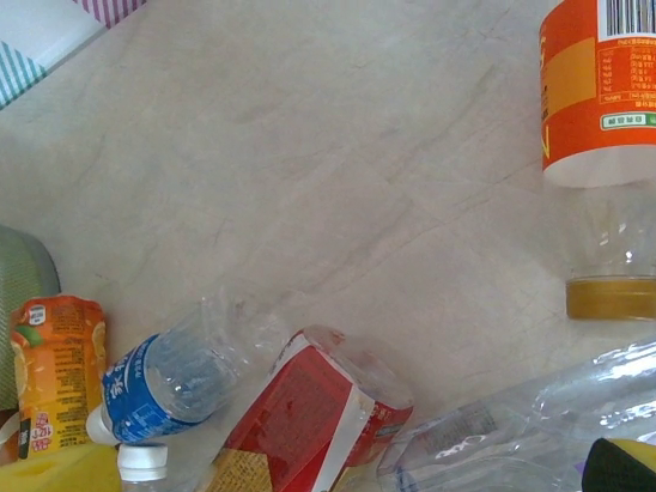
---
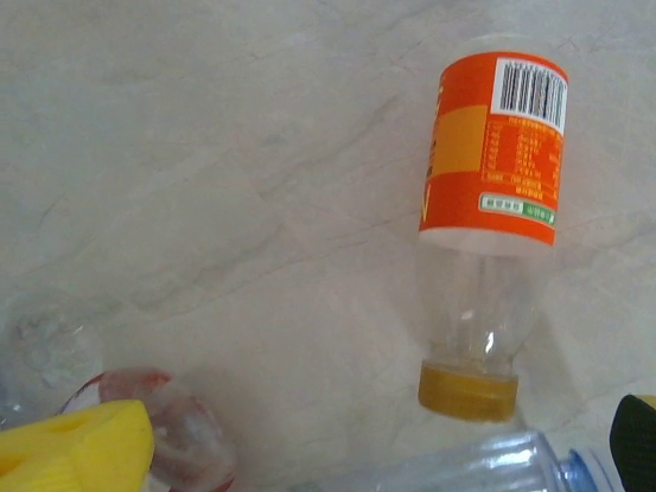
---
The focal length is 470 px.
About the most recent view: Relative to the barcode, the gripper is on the left.
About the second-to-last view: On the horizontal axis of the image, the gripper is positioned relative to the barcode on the left.
